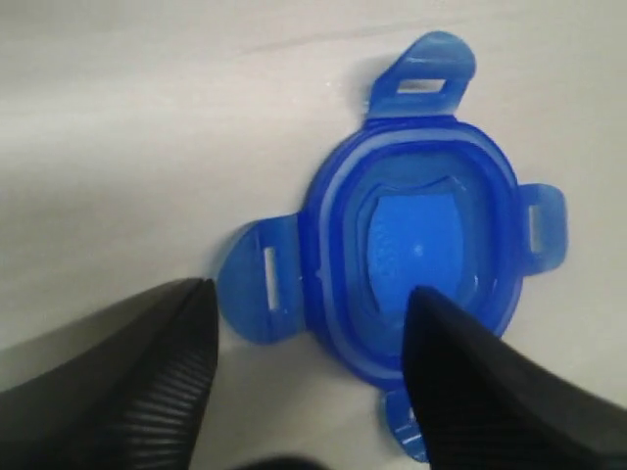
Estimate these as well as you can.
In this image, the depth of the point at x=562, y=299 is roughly 0.175 m.
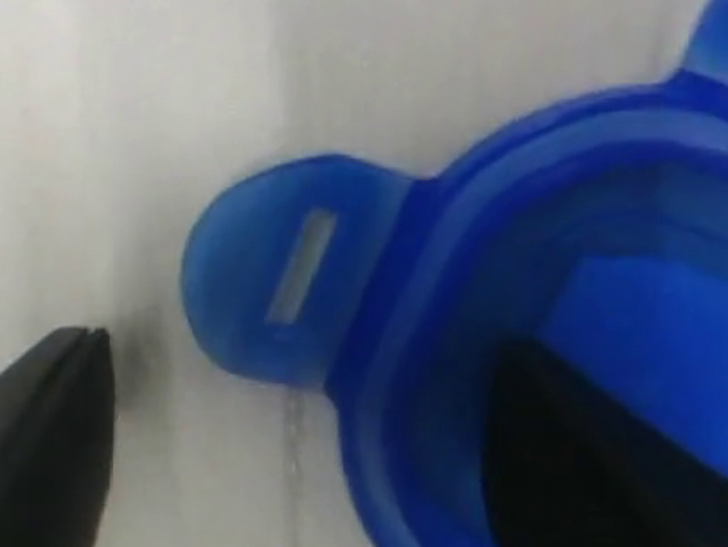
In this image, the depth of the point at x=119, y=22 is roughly 0.112 m.
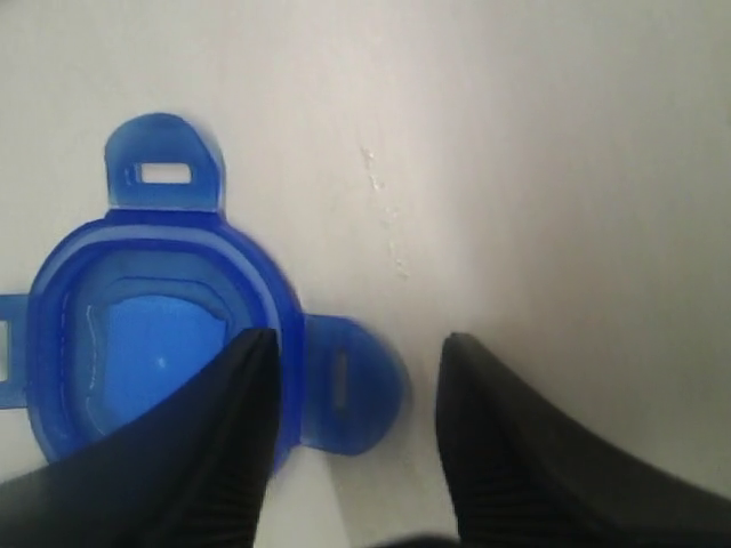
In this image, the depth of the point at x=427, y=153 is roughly 0.129 m.
